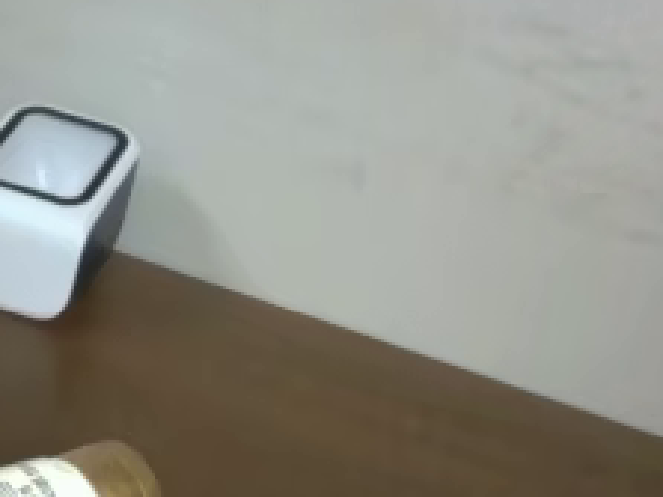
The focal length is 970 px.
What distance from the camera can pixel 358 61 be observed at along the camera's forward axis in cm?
60.0

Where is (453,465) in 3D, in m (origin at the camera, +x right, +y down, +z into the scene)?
(0.062, 0.115, 0.524)

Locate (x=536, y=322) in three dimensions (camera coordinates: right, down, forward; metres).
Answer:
(0.122, 0.048, 0.632)

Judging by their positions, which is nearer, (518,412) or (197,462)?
(197,462)

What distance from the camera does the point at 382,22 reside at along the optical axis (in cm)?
59.1

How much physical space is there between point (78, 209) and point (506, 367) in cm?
29.1

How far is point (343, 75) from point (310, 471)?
0.248m

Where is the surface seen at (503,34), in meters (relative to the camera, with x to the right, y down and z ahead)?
(0.091, -0.117, 0.584)

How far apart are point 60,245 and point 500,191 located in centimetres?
26.4

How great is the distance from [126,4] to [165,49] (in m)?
0.037

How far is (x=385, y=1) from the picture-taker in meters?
0.588

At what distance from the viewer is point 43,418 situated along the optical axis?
0.442 meters

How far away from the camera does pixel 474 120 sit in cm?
60.0

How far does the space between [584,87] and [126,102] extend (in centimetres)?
27.2

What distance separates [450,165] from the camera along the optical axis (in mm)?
610

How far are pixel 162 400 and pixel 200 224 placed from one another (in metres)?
0.181

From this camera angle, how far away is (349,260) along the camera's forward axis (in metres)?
0.638

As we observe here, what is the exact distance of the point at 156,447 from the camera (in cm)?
45.1

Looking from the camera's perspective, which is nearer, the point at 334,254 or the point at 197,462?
the point at 197,462

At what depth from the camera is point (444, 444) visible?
0.542m
